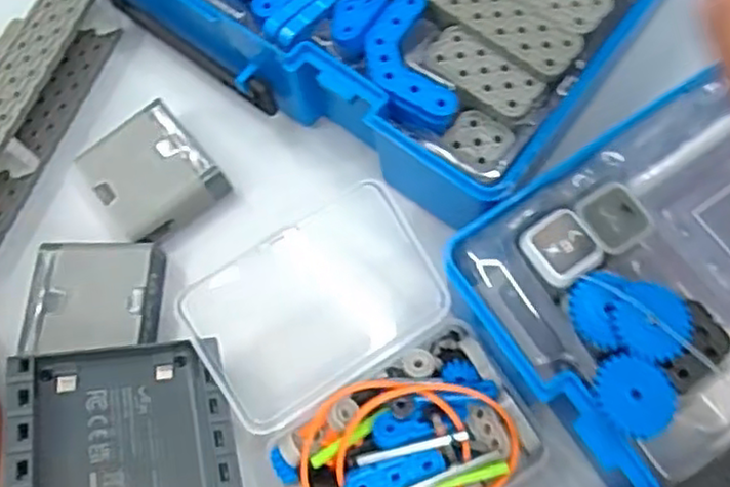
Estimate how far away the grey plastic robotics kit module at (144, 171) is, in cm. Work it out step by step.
Opposite edges: (102, 213), (198, 143)
Physical size ~ 5.6 cm
Apparent size = sqrt((198 - 102)**2 + (213 - 143)**2) = 119 px
Focal length ~ 700 px
Distance = focal length * physical size / apparent size = 700 * 5.6 / 119 = 32.9 cm
